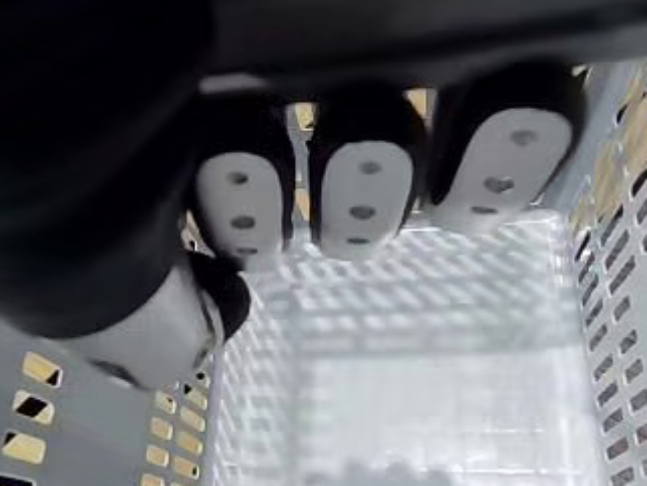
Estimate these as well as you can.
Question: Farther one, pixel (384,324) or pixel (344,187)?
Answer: pixel (384,324)

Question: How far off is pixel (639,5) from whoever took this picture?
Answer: 67 millimetres

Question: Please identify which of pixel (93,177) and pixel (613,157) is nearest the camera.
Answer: pixel (93,177)

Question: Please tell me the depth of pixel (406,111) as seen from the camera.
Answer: 82 millimetres

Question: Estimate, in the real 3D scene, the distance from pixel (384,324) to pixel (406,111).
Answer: 302 millimetres

